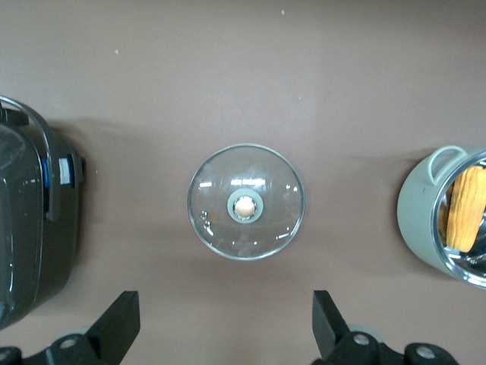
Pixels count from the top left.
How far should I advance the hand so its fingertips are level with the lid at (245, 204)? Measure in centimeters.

~39.3 cm

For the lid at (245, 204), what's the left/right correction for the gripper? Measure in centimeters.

1.0 cm to the right

